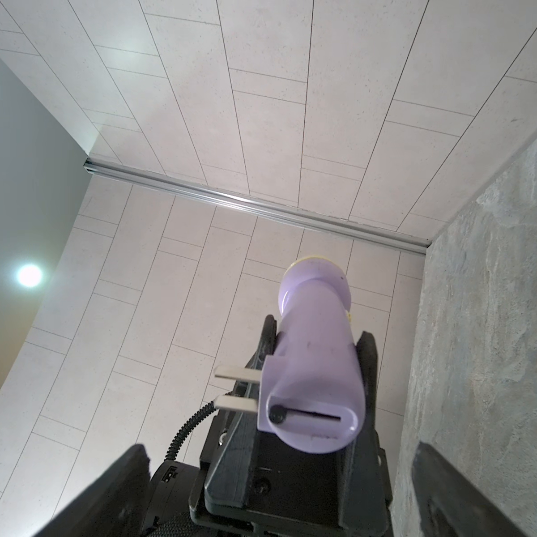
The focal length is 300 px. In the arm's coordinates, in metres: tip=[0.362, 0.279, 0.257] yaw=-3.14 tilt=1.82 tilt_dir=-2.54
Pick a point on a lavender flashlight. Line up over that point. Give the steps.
Lavender flashlight: at (318, 352)
Going straight down, the gripper lands: right of the image
Gap right in the image ≈ 0.037 m (measured parallel to the ground, though from here the point appears left of the landing spot)
Gap up in the image ≈ 0.006 m
Image right, in the arm's axes = (cos(yaw), sin(yaw)) = (cos(-3.14), sin(-3.14)) = (-1.000, -0.002)
Image up, in the arm's axes = (-sin(yaw), cos(yaw)) = (0.002, -1.000)
Move = gap right × image right + gap up × image up = 0.037 × (-1.000, -0.002) + 0.006 × (0.002, -1.000) = (-0.037, -0.006) m
Target = tip + move = (0.362, 0.279) + (-0.037, -0.006) = (0.325, 0.273) m
Distance to move = √((-0.037)² + (-0.006)²) = 0.037 m
Lined up before moving (within 0.02 m)? 0.037 ≥ 0.02, so no
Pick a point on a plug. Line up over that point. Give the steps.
Plug: at (240, 405)
Going straight down, the gripper lands: right of the image
Gap right in the image ≈ 0.013 m (measured parallel to the ground, though from here the point appears left of the landing spot)
Gap up in the image ≈ 0.025 m
Image right, in the arm's axes = (cos(yaw), sin(yaw)) = (cos(-3.14), sin(-3.14)) = (-1.000, -0.002)
Image up, in the arm's axes = (-sin(yaw), cos(yaw)) = (0.002, -1.000)
Move = gap right × image right + gap up × image up = 0.013 × (-1.000, -0.002) + 0.025 × (0.002, -1.000) = (-0.013, -0.025) m
Target = tip + move = (0.362, 0.279) + (-0.013, -0.025) = (0.349, 0.254) m
Distance to move = √((-0.013)² + (-0.025)²) = 0.028 m
Lined up before moving (within 0.02 m)? 0.028 ≥ 0.02, so no
